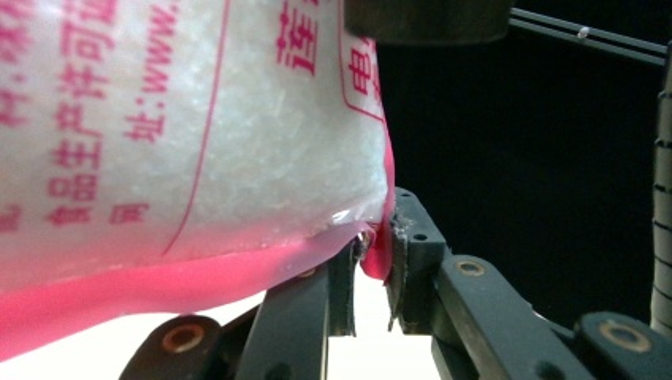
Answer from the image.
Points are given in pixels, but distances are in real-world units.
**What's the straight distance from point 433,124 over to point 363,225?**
44.8 centimetres

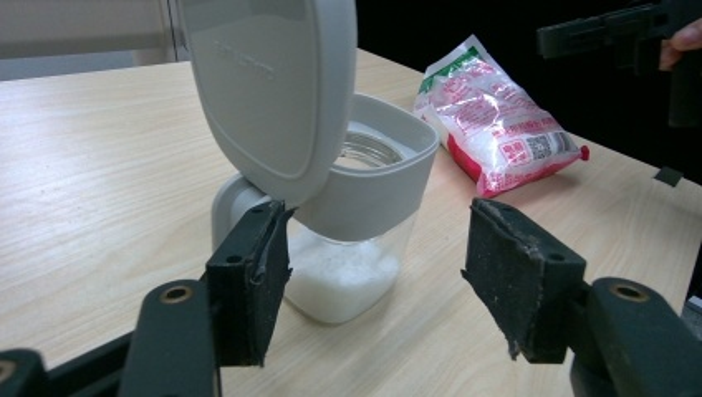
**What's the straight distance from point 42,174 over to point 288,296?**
22.4 centimetres

